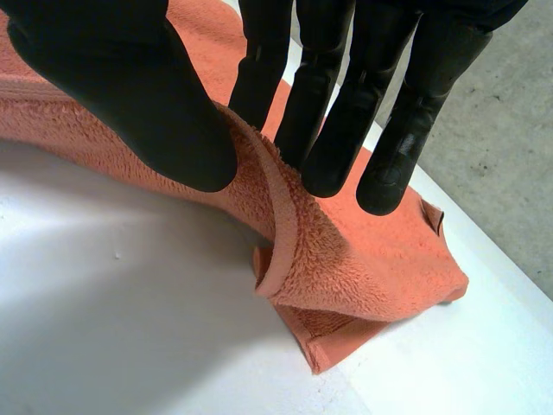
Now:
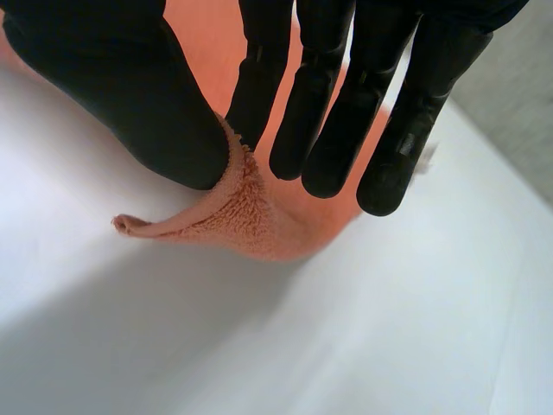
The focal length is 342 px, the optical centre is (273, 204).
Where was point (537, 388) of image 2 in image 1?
out of view
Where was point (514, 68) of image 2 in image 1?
out of view
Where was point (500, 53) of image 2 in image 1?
[552, 187]
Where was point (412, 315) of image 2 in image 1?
out of view
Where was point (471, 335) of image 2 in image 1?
out of view
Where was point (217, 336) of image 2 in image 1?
out of view
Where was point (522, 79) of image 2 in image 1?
out of view
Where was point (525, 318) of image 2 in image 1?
out of view
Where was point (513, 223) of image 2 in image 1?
out of view
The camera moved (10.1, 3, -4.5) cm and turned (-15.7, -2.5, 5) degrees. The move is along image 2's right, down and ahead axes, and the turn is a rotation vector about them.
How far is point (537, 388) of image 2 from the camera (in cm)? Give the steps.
In image 1: out of view, so can't triangulate
Estimated depth ≈ 33.0 cm
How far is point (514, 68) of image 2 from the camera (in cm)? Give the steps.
In image 1: out of view, so can't triangulate
Estimated depth ≈ 53.2 cm
